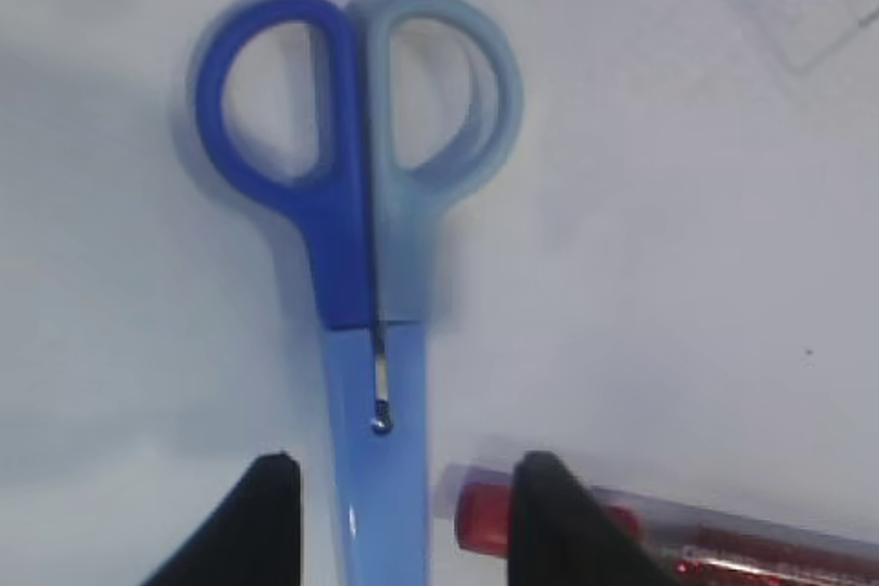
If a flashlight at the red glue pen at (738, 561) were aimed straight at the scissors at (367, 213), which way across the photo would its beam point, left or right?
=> Left.
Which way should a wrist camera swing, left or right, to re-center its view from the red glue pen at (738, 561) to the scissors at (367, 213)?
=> Left.
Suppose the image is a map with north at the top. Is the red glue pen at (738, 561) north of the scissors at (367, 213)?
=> No.
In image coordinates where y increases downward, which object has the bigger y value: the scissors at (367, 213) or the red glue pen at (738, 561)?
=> The red glue pen.
